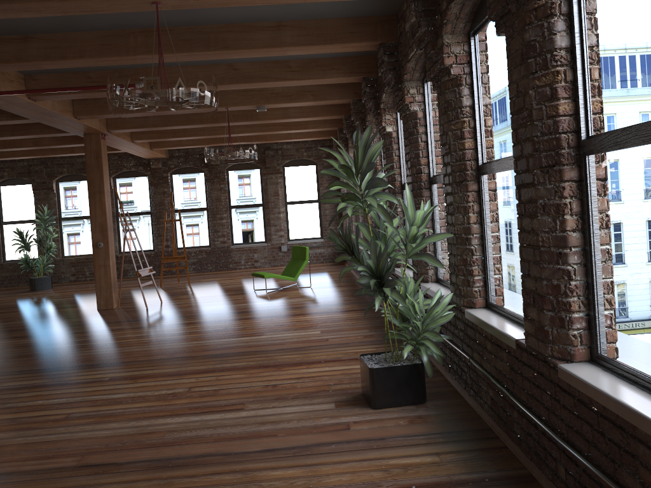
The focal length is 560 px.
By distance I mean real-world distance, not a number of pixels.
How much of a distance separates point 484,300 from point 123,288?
34.8 feet

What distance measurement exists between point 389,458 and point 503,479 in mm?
660

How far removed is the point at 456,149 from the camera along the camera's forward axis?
417 centimetres

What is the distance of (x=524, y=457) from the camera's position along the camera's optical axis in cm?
315

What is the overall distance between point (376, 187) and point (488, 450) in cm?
181

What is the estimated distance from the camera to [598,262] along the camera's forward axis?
2.56 m

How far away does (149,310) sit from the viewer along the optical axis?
9.45m

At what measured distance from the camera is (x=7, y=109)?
7359 millimetres

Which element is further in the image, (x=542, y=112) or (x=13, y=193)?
(x=13, y=193)

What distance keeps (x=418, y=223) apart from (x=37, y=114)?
20.4 ft

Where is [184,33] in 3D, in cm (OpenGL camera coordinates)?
(-139, 182, -555)

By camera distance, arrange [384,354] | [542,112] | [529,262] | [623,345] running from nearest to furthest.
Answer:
[623,345] → [542,112] → [529,262] → [384,354]

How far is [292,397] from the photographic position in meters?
4.53

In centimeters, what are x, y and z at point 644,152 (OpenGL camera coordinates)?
(123, 25, -217)

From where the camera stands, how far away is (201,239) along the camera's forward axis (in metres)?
14.9

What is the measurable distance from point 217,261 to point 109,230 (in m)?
5.00

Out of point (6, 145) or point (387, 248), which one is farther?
point (6, 145)

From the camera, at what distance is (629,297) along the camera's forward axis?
2.34m

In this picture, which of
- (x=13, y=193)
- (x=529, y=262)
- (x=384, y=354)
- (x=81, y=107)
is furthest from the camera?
(x=13, y=193)

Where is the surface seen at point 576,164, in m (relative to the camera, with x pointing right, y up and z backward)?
(1.18, 0.25, -2.65)

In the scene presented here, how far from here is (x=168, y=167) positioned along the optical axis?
14.6m

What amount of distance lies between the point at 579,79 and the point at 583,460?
1.70 m

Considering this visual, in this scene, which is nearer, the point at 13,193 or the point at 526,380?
the point at 526,380
